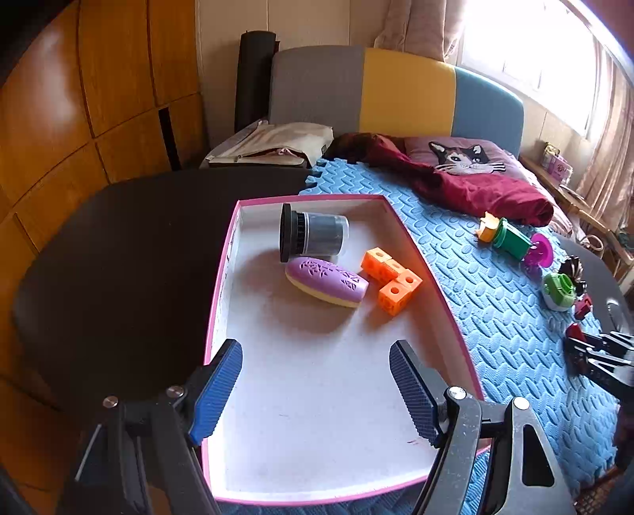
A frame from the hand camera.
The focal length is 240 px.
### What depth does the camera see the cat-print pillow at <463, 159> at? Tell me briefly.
Maybe 24.1 inches.

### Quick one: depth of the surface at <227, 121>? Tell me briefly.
Somewhere near 42.9 inches.

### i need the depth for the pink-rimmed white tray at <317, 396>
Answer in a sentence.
It's about 6.3 inches away.

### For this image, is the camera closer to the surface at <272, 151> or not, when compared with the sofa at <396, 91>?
Yes.

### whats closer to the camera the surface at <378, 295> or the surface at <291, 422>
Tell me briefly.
The surface at <291, 422>, it seems.

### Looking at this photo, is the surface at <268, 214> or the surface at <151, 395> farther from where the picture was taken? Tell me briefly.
Looks like the surface at <268, 214>.

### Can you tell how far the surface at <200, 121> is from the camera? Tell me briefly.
Depth: 40.8 inches.

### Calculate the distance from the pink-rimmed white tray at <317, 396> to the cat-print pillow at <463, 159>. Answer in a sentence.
That's roughly 31.8 inches.

